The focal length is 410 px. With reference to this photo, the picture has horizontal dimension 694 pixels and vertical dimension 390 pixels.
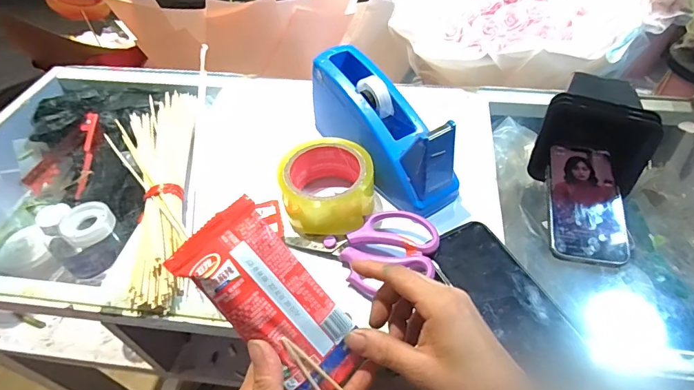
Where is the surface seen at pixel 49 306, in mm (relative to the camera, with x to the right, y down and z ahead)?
(-287, 108, 410)

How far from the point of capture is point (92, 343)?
1.816ft

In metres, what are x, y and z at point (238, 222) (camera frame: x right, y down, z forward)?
(-0.067, 0.017, 0.260)

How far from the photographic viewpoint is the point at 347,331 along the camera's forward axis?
279 mm

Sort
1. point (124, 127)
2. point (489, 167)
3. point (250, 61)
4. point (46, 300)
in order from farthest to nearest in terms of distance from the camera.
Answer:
point (250, 61) > point (124, 127) > point (489, 167) > point (46, 300)

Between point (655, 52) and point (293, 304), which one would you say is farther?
point (655, 52)

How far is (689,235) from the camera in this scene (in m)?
0.455

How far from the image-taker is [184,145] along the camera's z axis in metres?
0.524

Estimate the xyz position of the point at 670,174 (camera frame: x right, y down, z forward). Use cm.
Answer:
(47.1, -3.0, 57.3)

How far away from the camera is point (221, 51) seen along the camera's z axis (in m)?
0.810

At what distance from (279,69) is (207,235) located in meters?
0.700

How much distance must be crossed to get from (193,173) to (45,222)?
20.0cm

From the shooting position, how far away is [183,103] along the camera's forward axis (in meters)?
0.582

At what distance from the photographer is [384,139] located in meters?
0.441

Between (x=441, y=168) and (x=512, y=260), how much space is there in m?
0.114

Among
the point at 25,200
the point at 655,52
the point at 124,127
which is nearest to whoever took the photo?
the point at 124,127

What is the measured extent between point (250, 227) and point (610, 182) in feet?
1.279

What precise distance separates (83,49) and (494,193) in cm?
127.1

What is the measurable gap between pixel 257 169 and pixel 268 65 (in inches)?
16.38

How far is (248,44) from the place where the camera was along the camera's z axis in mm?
820

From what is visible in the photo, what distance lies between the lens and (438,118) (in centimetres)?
59.1

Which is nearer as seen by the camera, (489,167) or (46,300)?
(46,300)

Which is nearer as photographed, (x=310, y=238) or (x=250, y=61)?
(x=310, y=238)
